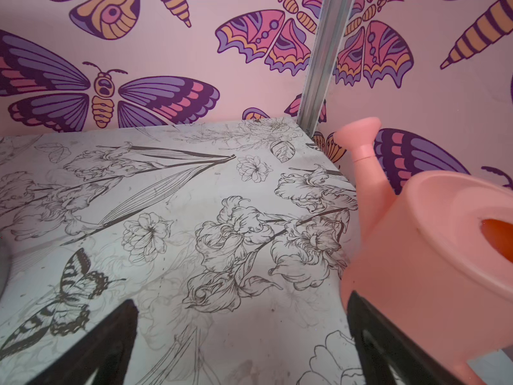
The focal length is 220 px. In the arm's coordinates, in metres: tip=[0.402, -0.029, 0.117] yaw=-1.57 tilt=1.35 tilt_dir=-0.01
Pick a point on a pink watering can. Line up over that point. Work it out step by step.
Pink watering can: pixel (452, 266)
Spot straight below the gripper: (237, 379)
Gap right in the picture ≈ 0.108 m
Gap up in the picture ≈ 0.022 m
Picture right, in the arm's axes = (cos(yaw), sin(yaw)) = (cos(-1.57), sin(-1.57)) = (0.001, -1.000)
Picture up, in the arm's axes = (-sin(yaw), cos(yaw)) = (1.000, 0.001)
Move = gap right × picture right + gap up × picture up = 0.108 × (0.001, -1.000) + 0.022 × (1.000, 0.001) = (0.022, -0.108) m
New position = tip + move = (0.402, -0.029) + (0.022, -0.108) = (0.424, -0.137) m
Length of the move = √(0.022² + (-0.108)²) = 0.110 m
Already lined up (within 0.02 m)? 0.110 ≥ 0.02, so no
